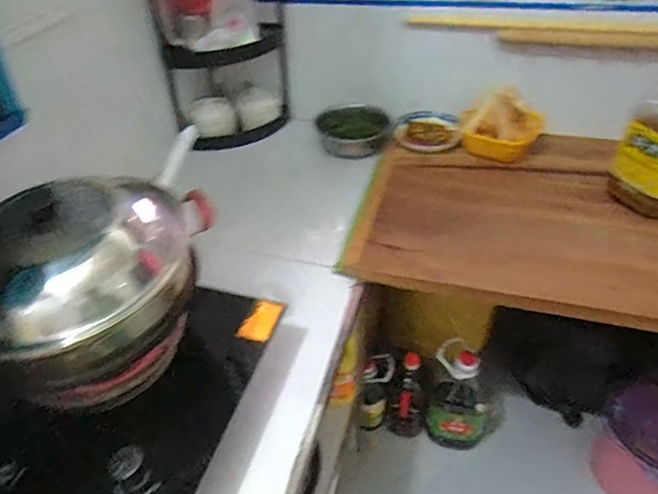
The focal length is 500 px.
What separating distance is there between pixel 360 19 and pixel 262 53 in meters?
0.28

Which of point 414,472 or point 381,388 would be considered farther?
point 414,472

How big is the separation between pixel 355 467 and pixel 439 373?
0.51 m

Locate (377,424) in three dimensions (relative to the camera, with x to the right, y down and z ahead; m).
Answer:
(0.148, 0.552, 1.572)

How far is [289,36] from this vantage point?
1413 mm

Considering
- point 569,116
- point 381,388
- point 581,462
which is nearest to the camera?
point 569,116

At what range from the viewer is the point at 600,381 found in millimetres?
1468

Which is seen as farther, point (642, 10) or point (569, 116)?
point (569, 116)

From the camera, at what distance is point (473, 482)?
1685 mm

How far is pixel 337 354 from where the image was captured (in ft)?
2.83

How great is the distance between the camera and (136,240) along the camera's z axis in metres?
0.63

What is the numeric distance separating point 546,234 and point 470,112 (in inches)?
14.48

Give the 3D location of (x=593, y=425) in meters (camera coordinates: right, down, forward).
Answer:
(0.816, 0.553, 1.602)

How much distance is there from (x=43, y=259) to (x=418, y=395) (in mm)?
1092

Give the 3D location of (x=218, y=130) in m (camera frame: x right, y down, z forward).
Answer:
(-0.325, -0.340, 1.454)

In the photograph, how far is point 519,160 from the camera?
4.084 ft

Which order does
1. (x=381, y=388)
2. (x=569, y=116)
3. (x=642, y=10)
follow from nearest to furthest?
(x=642, y=10) < (x=569, y=116) < (x=381, y=388)

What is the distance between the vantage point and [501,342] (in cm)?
158.3

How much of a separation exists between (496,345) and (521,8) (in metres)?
0.96

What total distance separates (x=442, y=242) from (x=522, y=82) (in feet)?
1.62

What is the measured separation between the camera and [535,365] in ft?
5.12

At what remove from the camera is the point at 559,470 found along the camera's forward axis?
5.433ft

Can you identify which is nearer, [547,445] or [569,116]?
[569,116]
